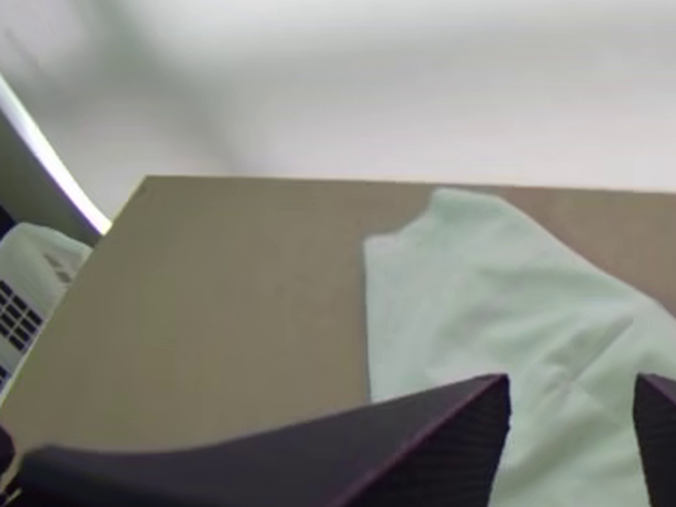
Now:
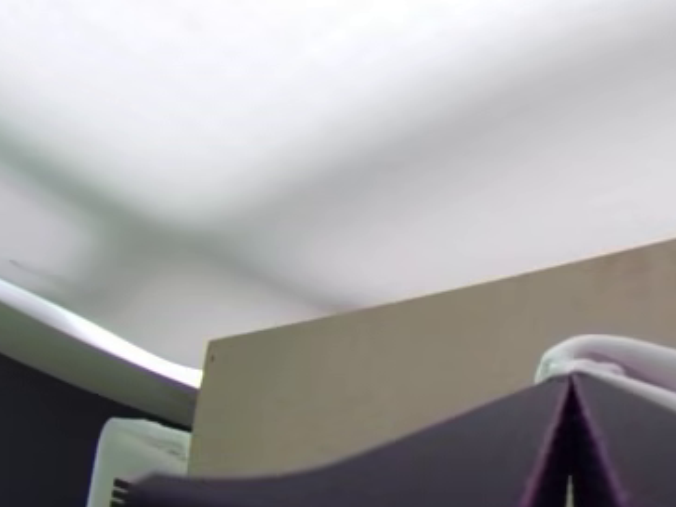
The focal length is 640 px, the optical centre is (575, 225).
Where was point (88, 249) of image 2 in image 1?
[80, 48]
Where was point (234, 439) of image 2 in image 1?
[130, 261]
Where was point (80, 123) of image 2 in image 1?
out of view
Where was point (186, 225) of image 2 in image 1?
[177, 55]
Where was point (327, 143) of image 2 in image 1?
[333, 17]
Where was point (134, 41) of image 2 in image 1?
out of view
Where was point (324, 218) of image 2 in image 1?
[296, 90]
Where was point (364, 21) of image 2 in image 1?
out of view
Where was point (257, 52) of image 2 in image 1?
out of view
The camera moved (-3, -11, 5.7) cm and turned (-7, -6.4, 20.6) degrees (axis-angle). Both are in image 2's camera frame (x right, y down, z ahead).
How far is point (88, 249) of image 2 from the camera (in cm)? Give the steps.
Match in image 1: (80, 48)
Lens distortion: too large to triangulate
Depth by eye: about 62.8 cm
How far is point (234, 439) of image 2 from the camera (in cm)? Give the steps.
Match in image 1: (130, 261)
Lens distortion: too large to triangulate
Depth by eye: about 62.0 cm
